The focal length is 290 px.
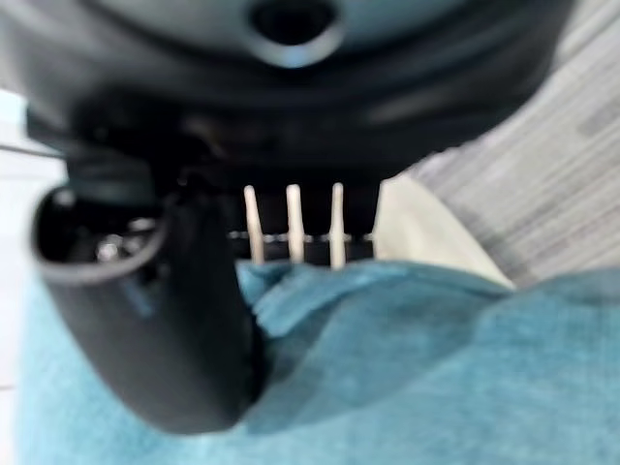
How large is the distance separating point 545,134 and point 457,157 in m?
0.149

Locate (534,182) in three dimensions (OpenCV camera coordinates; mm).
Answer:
(405, -108, 527)

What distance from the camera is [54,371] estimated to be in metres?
0.119

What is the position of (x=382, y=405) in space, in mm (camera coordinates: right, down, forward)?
(21, 47, 85)

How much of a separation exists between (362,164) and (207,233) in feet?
0.163

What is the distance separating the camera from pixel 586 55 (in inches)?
18.89

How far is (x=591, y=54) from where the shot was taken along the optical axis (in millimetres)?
475

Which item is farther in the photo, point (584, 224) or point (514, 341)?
point (584, 224)

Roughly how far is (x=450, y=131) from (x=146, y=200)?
0.076 meters

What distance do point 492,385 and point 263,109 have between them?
8.6cm

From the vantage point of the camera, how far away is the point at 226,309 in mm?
101

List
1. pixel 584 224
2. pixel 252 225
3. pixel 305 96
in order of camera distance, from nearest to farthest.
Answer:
pixel 305 96 < pixel 252 225 < pixel 584 224

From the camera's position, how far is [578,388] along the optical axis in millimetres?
67

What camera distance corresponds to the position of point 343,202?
0.122 m

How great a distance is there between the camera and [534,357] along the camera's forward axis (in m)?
0.075

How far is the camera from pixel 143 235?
7.6 cm

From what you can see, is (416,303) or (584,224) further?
(584,224)
